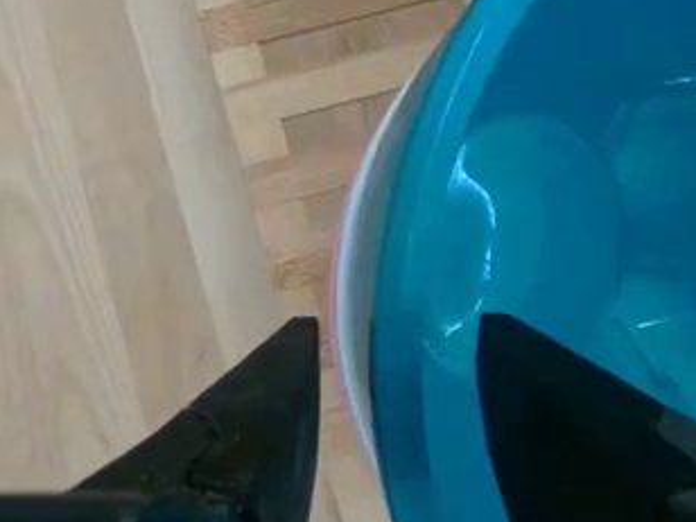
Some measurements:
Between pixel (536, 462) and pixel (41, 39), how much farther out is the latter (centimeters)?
30.4 cm
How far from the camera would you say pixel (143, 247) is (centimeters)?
38.8 cm
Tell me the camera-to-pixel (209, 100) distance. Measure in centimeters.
39.7 cm
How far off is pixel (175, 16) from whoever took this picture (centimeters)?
39.7 cm
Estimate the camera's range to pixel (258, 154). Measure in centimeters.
23.1 cm
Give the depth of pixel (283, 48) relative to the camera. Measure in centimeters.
23.4 cm
